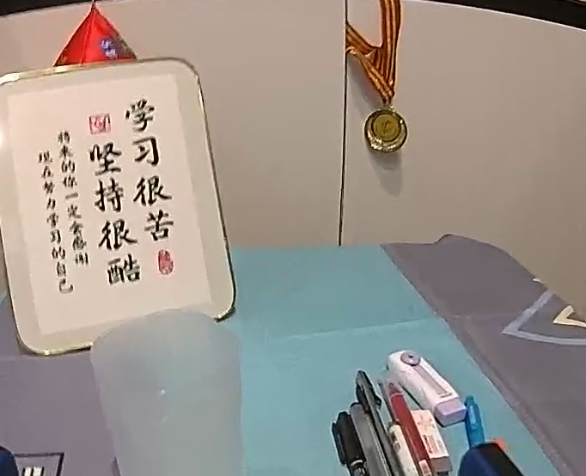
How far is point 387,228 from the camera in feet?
2.681

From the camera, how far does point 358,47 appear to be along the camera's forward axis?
70.2cm

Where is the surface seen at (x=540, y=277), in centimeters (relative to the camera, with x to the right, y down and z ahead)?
(45.5, 6.1, 88.9)

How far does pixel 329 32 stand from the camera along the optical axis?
2.291 ft

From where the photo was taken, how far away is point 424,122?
2.500ft

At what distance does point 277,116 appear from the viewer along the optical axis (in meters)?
0.732

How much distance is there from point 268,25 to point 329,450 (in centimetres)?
57.0

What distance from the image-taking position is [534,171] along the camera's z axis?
0.811m

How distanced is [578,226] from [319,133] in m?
0.509

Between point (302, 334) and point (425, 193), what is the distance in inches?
17.54

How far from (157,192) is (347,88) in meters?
0.392

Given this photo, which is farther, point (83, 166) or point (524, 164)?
point (524, 164)

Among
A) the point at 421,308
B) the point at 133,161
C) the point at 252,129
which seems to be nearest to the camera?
the point at 133,161

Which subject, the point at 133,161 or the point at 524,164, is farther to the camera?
the point at 524,164

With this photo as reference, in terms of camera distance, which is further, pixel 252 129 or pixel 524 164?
pixel 524 164

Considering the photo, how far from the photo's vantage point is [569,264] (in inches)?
34.97

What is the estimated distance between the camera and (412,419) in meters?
0.321

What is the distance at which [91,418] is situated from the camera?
12.75 inches

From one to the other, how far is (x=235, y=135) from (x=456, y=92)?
336 millimetres

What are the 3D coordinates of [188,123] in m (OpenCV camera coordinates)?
(-0.090, -0.103, 0.454)

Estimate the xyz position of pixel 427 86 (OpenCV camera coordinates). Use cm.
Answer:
(20.0, -22.6, 74.2)

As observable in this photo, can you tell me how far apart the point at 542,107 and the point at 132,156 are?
0.656 metres

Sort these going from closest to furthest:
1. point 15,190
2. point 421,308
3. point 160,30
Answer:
point 15,190 → point 421,308 → point 160,30
